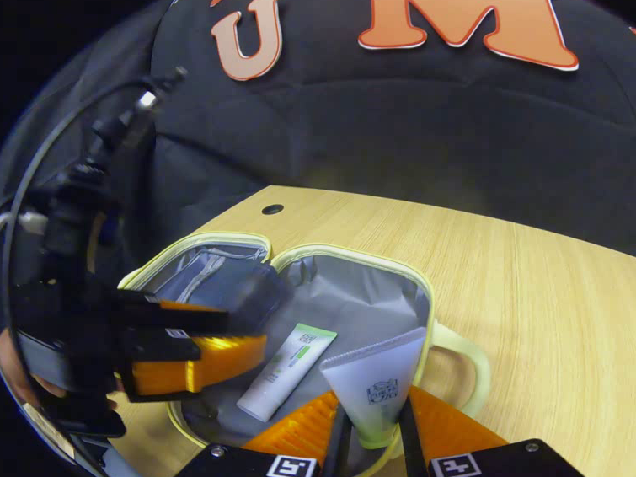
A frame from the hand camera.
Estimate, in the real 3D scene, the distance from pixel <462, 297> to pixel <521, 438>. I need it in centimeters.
23.0 centimeters
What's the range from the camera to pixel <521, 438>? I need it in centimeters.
13.7 centimeters
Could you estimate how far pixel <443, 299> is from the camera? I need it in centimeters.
32.8 centimeters
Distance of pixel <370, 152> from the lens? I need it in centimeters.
52.7 centimeters
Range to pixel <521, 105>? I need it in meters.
0.296 meters
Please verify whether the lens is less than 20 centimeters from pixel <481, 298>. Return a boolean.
false
